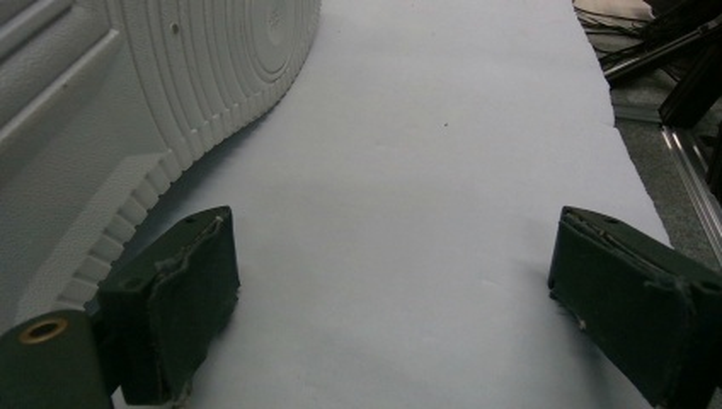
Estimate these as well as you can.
- how far is the spot at column 203, row 181 from the spot at column 664, row 183 in real life
In mm, please. A rough figure will do.
- 1249mm
- Let me know how far beyond the spot at column 155, row 36 the spot at column 203, row 181 sits along the viewing direction. In mm, please. A rough figure will do.
- 43mm
- What's the z-distance of the spot at column 96, row 154 from the camera (mm)? A rough figure will do.
- 79mm
- When you look at this photo, can you tell me which of the two, the spot at column 664, row 183 or the spot at column 475, row 82, is positioned farther away from the camera that took it?
- The spot at column 664, row 183
- Distance from the spot at column 155, row 36 to the spot at column 475, row 82 (mm)? A rough figure will do.
- 127mm
- What's the camera's distance to the spot at column 395, row 379 (mm)? A rough figure will do.
- 88mm
